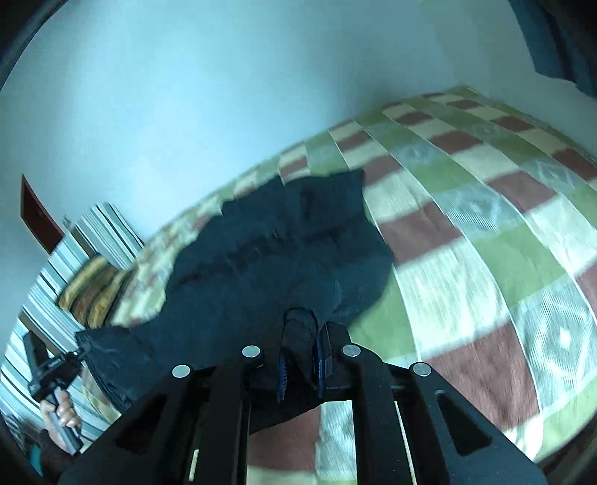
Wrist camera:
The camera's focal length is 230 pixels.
From where the camera sits, does the surface at (x=471, y=329) lie nearer than the surface at (x=241, y=133)?
yes
From where the camera sits, does the surface at (x=356, y=291) lie nearer than the surface at (x=216, y=73)?
yes
From where the camera sits, does the surface at (x=171, y=232) lie nearer than the surface at (x=164, y=343)?
no
